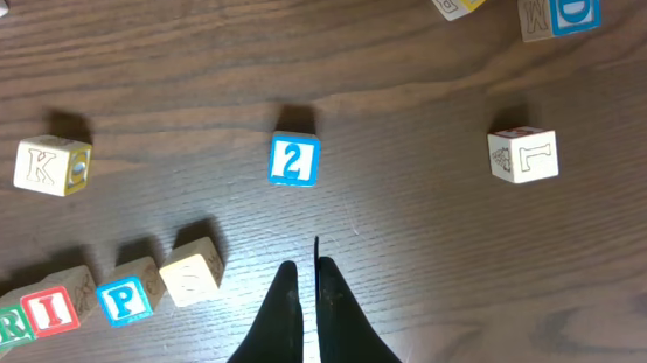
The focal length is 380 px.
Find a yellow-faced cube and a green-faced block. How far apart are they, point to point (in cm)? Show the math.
Yellow-faced cube: at (51, 167), depth: about 22.8 cm
Green-faced block: at (5, 323), depth: about 24.3 cm
Offset in the image plane: about 10.9 cm
Depth offset = 24.3 - 22.8 = 1.5 cm
Total distance = sqrt(offset in the image plane^2 + depth offset^2) = sqrt(10.9^2 + 1.5^2) = 11.0 cm
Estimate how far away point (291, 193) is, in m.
0.268
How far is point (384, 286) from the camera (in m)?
0.283
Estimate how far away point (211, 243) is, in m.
0.268
